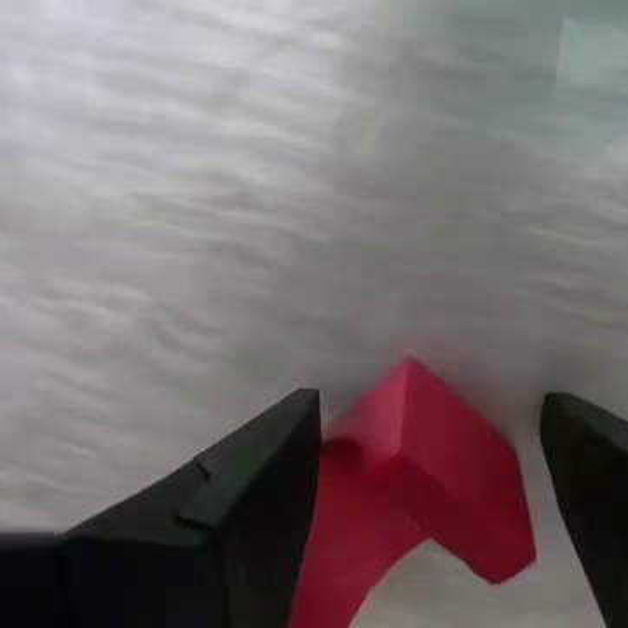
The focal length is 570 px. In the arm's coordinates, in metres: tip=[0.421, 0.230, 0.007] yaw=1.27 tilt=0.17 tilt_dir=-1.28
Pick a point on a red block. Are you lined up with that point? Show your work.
Red block: at (416, 471)
Spot straight below the gripper: (442, 411)
Offset right in the picture ≈ -0.003 m
Offset up in the picture ≈ 0.002 m
Picture right, in the arm's axes = (cos(yaw), sin(yaw)) = (cos(1.27), sin(1.27)) = (0.296, 0.955)
Picture up, in the arm's axes = (-sin(yaw), cos(yaw)) = (-0.955, 0.296)
Move = offset right × picture right + offset up × picture up = -0.003 × (0.296, 0.955) + 0.002 × (-0.955, 0.296) = (-0.003, -0.002) m
New position = tip + move = (0.421, 0.230) + (-0.003, -0.002) = (0.418, 0.228) m
Length of the move = √((-0.003)² + (-0.002)²) = 0.004 m
Lined up (within 0.02 m)? 0.004 < 0.02, so yes
